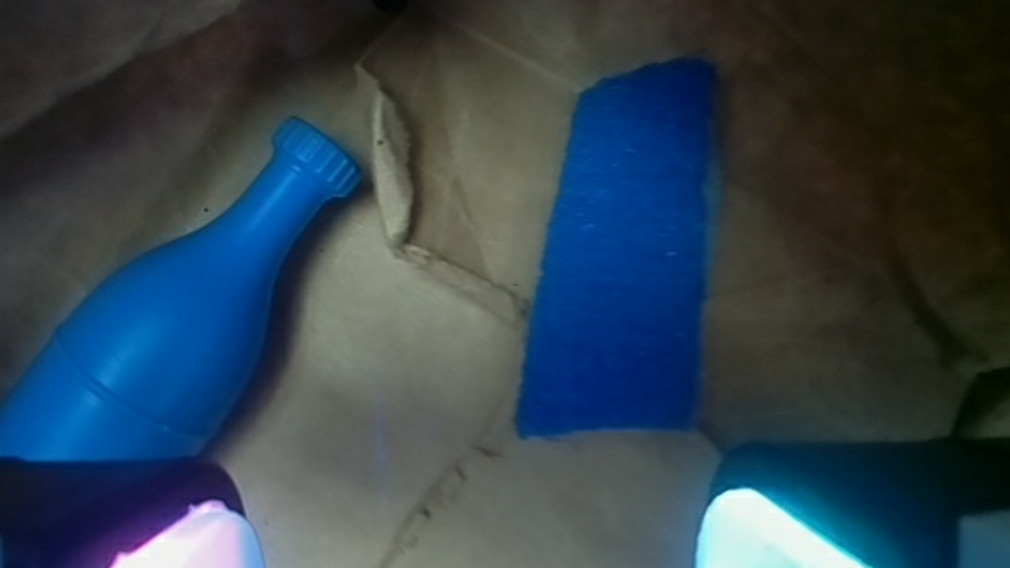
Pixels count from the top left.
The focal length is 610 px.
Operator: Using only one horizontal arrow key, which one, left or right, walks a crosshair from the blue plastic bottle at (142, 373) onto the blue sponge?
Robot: right
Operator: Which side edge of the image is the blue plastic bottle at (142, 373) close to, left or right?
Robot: left
